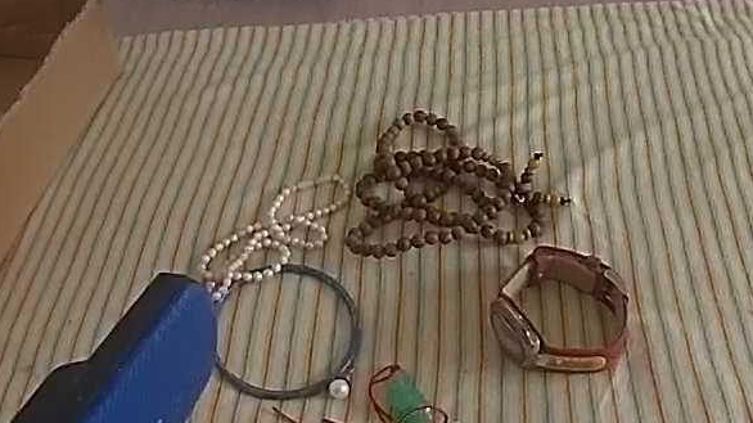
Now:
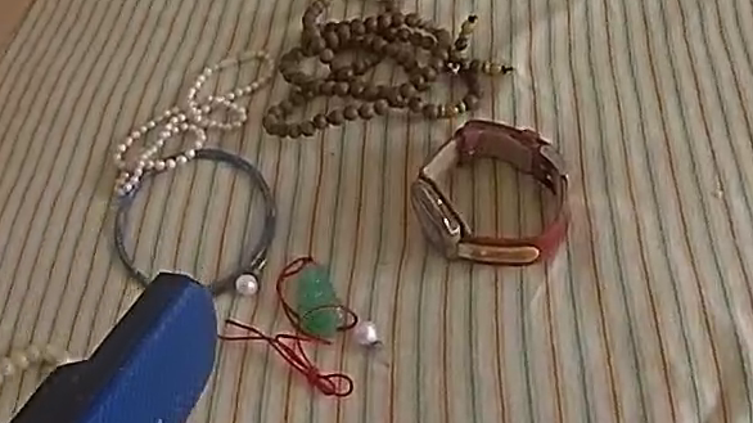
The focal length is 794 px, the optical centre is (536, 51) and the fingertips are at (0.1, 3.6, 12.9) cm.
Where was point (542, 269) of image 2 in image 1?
[608, 376]
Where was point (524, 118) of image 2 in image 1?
[583, 245]
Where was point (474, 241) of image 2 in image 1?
[549, 351]
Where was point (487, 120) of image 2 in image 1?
[553, 246]
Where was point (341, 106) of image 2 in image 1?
[420, 230]
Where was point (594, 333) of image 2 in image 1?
out of view
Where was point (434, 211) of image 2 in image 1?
[514, 326]
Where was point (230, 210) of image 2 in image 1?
[317, 321]
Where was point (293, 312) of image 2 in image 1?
[385, 413]
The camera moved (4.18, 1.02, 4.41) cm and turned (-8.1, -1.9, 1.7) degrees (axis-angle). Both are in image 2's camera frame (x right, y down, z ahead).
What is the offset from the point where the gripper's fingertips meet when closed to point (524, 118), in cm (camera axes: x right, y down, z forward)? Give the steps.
Same point in image 1: (583, 245)
Lens distortion: small
Without the rotation = (583, 245) rotated by (8.1, 1.9, -1.7) degrees = (612, 128)
Shift in x = 612 - 524 = 88 px
Pixels from centre = 612 - 536 = 76 px
Depth = (focal length * move right - pixels from centre * move ahead) / shift = (794 * 4.18 - 76 * 4.41) / 88 = (3318.92 - 335.16) / 88 = 2983.76 / 88 = 33.9 cm
Right of the camera = (x - centre x) * depth / focal length = (524 - 536) * 33.9 / 794 = -0.5 cm
Down from the camera = (y - centre y) * depth / focal length = (118 - 51) * 33.9 / 794 = 2.9 cm
Offset = (right, down, depth) - fingertips = (-0.5, 2.9, 33.9) - (0.1, 3.6, 12.9) = (-0.6, -0.7, 21.0) cm
Between the fingers? no
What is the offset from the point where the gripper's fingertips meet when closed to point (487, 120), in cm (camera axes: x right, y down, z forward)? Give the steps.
Same point in image 1: (553, 246)
Lens distortion: small
Without the rotation = (553, 246) rotated by (8.1, 1.9, -1.7) degrees = (583, 129)
Shift in x = 583 - 487 = 96 px
Pixels from centre = 583 - 536 = 47 px
Depth = (focal length * move right - pixels from centre * move ahead) / shift = (794 * 4.18 - 47 * 4.41) / 96 = (3318.92 - 207.27) / 96 = 3111.65 / 96 = 32.4 cm
Right of the camera = (x - centre x) * depth / focal length = (487 - 536) * 32.4 / 794 = -2.0 cm
Down from the camera = (y - centre y) * depth / focal length = (120 - 51) * 32.4 / 794 = 2.8 cm
Offset = (right, down, depth) - fingertips = (-2.0, 2.8, 32.4) - (0.1, 3.6, 12.9) = (-2.1, -0.8, 19.5) cm
Between the fingers? no
